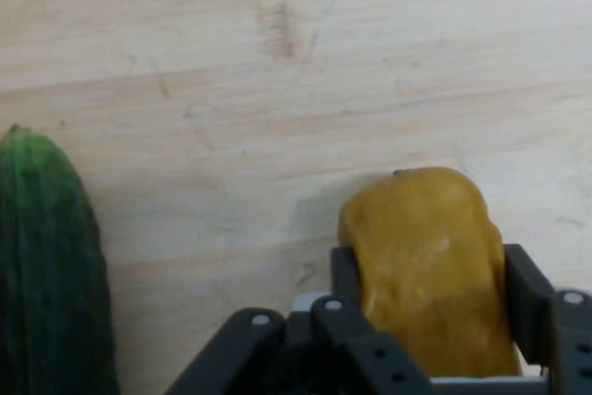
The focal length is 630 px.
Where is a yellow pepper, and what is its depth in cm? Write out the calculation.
Position in the image: (434, 272)
Opposite edges: (361, 286), (505, 266)
Size in the image = √((505 - 361)² + (286 - 266)²) = 145 px
True size ≈ 4.1 cm
Distance = focal length × true size / size in the image = 630 × 4.1 / 145 = 17.8 cm
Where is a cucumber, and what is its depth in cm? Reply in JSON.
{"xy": [42, 313], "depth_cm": 17.8}
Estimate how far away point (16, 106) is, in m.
0.212
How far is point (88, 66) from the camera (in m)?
0.215
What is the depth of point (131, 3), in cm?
21.9
